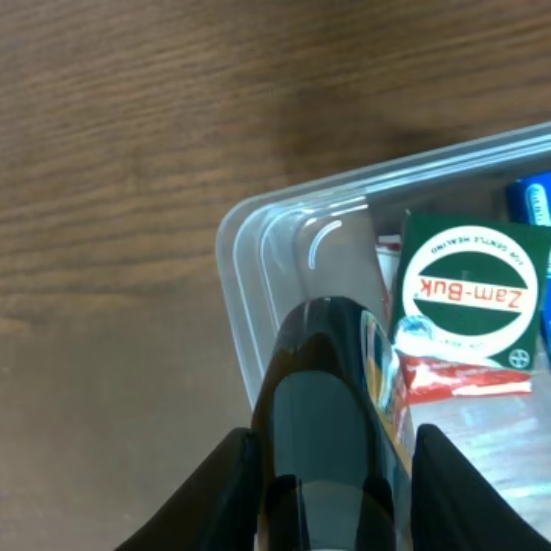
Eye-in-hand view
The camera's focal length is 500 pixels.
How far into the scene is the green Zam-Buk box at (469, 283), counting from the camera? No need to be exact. Roughly 0.21 m
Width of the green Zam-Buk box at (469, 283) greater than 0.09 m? Nope
